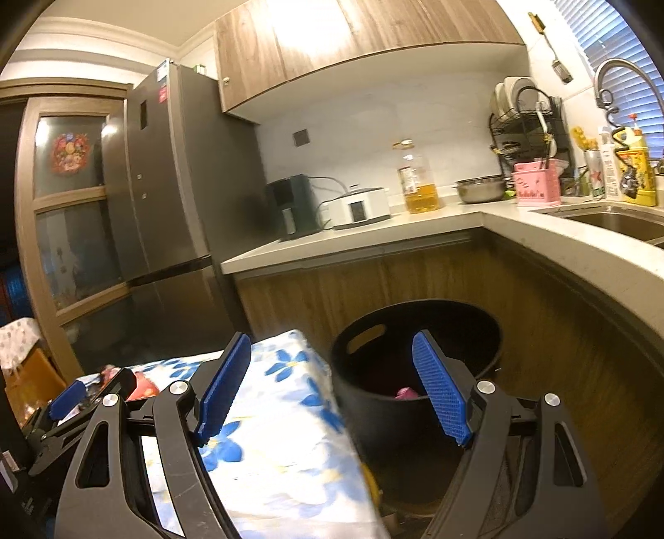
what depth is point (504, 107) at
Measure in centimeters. Around 75.0 centimeters.
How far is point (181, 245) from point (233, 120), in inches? Around 30.0 inches.
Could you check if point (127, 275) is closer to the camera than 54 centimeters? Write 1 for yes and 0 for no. 0
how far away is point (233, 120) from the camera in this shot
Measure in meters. Around 1.139 meters.
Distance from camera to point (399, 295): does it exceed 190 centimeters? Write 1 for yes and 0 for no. 0
